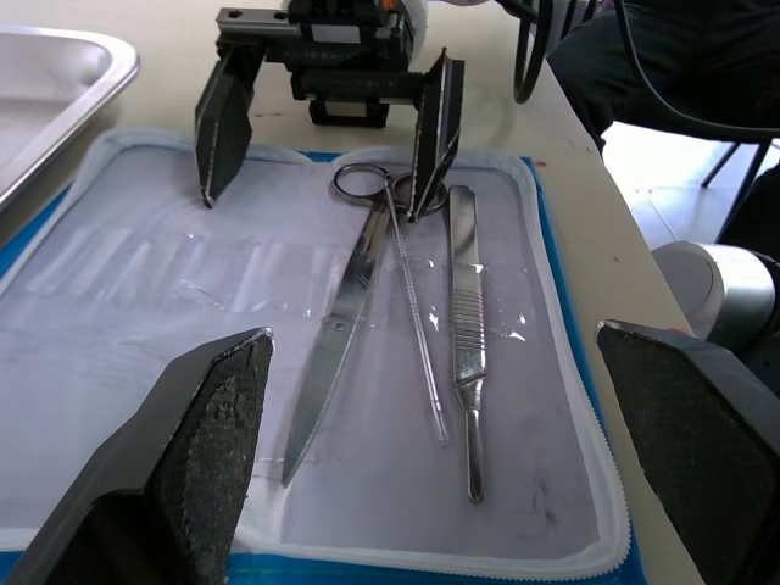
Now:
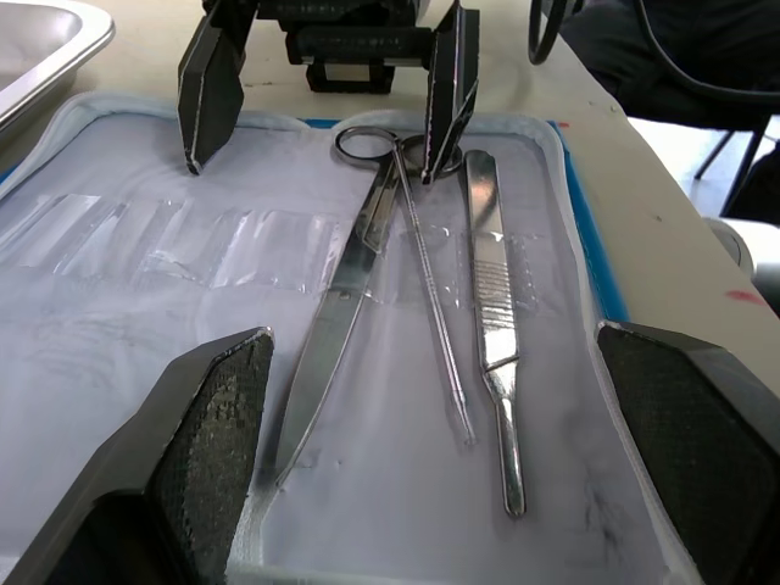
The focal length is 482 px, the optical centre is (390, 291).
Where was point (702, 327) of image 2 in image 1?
hidden
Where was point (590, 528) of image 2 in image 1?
[535, 511]
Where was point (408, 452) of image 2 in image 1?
[394, 451]
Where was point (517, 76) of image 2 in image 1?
[502, 112]
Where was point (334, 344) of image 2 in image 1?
[334, 362]
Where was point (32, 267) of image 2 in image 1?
[77, 294]
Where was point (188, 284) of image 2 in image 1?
[211, 310]
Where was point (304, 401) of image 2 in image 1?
[309, 410]
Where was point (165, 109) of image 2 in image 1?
[182, 142]
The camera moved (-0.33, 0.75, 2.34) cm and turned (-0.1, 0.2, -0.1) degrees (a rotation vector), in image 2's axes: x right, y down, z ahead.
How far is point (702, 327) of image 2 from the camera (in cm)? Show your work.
In image 1: hidden, so can't triangulate
Depth ≈ 12.2 cm
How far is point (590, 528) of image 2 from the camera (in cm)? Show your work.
In image 1: (535, 511)
Lens distortion: small
With the camera's turn undone = (535, 511) rotated by (0.1, -0.2, 0.1) degrees = (533, 510)
Disparity in x = 533 − 590 = -57 px
Pixels from centre = 533 − 390 = 143 px
Depth = (focal length × move right − pixels from centre × move ahead) ÷ disparity = (482 × (-0.33) − 143 × 2.34) ÷ (-57) = (-159.06 − 334.62) ÷ (-57) = -493.68 ÷ (-57) = 8.7 cm
